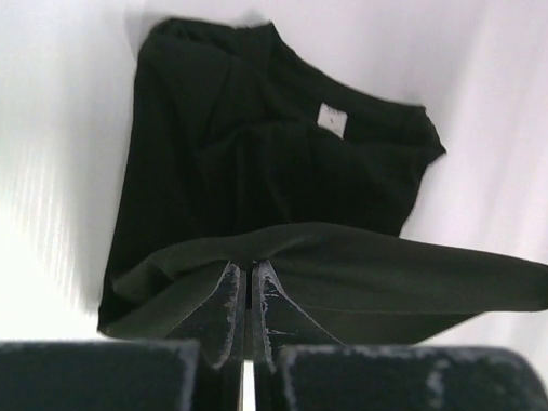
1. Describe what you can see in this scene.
A dark, partly folded garment that looks like a t-shirt lies on a pale surface, with a small light label near its collar. The dark jaws of a gripper reach in from the bottom edge of the view, over the lower part of the fabric.
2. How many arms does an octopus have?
An octopus has eight arms.
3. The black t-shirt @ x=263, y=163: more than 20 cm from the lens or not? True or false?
true
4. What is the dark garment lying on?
The dark garment is lying on a white or pale surface.
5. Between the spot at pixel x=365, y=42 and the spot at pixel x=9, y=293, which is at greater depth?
the spot at pixel x=365, y=42
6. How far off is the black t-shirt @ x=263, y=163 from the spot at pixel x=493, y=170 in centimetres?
approx. 26.9 cm
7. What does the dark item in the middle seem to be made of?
It seems to be made of soft fabric.
